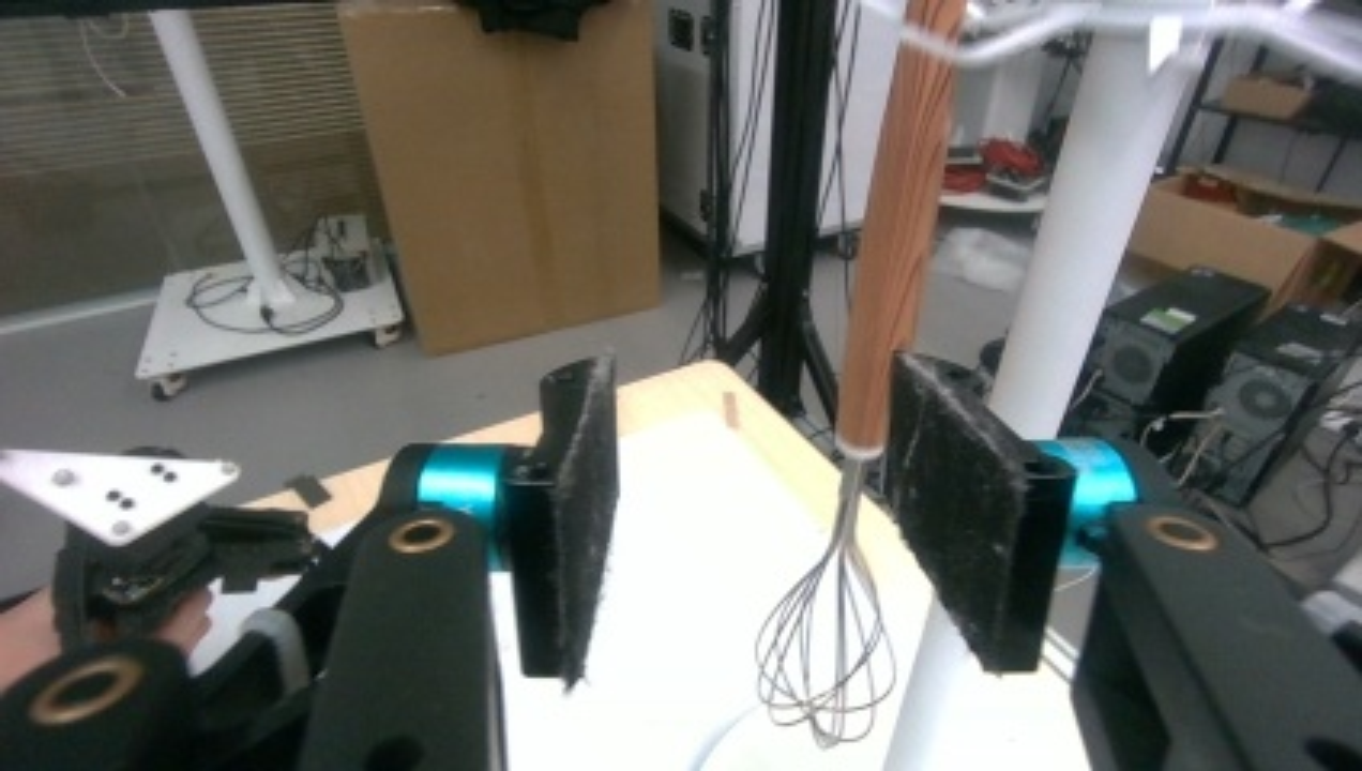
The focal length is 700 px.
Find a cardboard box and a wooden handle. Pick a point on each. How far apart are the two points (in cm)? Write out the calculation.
Cardboard box: at (509, 114), depth ≈ 171.0 cm
Wooden handle: at (913, 130), depth ≈ 15.6 cm
Difference across the image ≈ 77.0 cm
Depth difference = 171.0 − 15.6 = 155.4 cm
Straight-line distance = √(difference across the image² + depth difference²) = √(77.0² + 155.4²) = 173.4 cm
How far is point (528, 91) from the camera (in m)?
1.697
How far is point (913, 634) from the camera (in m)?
0.495
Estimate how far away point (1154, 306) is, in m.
1.441
